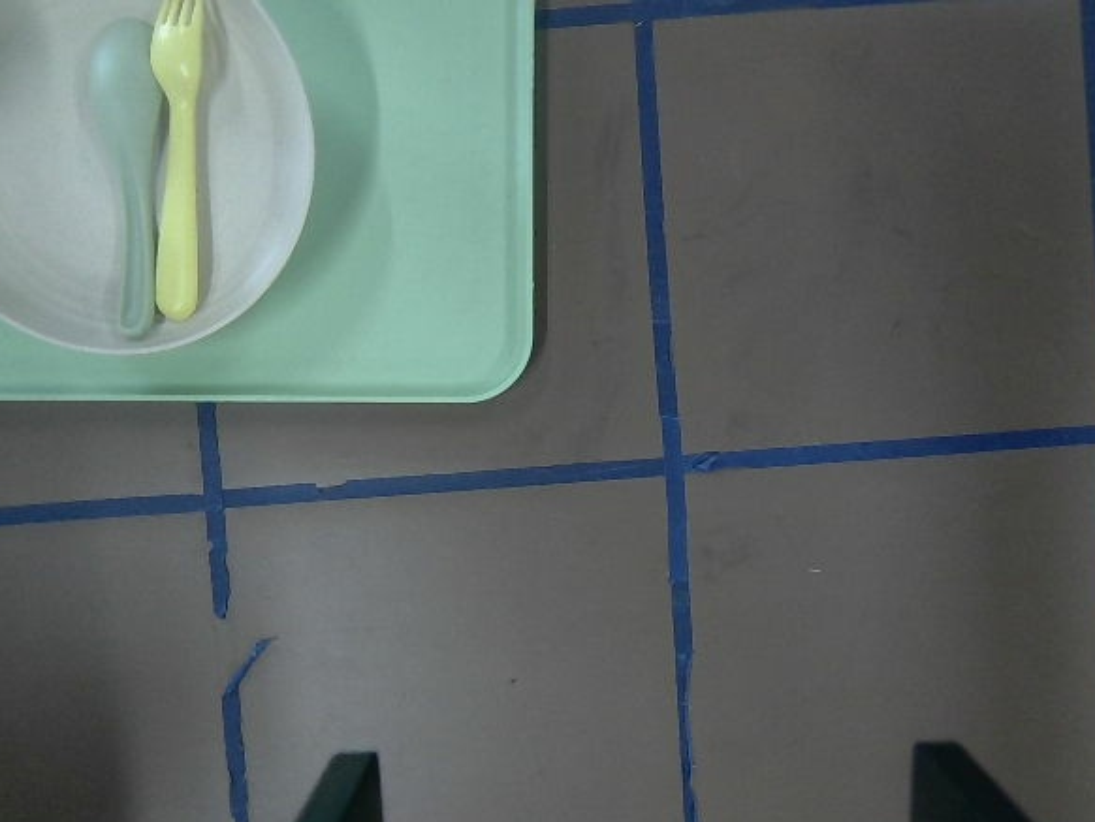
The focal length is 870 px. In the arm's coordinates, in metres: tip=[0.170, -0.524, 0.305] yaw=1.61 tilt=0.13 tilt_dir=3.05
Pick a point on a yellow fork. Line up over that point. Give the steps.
Yellow fork: at (177, 47)
Going straight down, the gripper lands at: (595, 575)
Error right in the picture: about -0.203 m
Error up in the picture: about 0.272 m
Picture right, in the arm's axes = (cos(yaw), sin(yaw)) = (cos(1.61), sin(1.61)) = (-0.039, 0.999)
Picture up, in the arm's axes = (-sin(yaw), cos(yaw)) = (-0.999, -0.039)
Move = error right * picture right + error up * picture up = -0.203 * (-0.039, 0.999) + 0.272 * (-0.999, -0.039) = (-0.264, -0.213) m
Goal = tip + move = (0.170, -0.524) + (-0.264, -0.213) = (-0.094, -0.737) m
Length of the move = sqrt((-0.264)^2 + (-0.213)^2) = 0.339 m
Lined up before moving (within 0.02 m)? 0.339 >= 0.02, so no
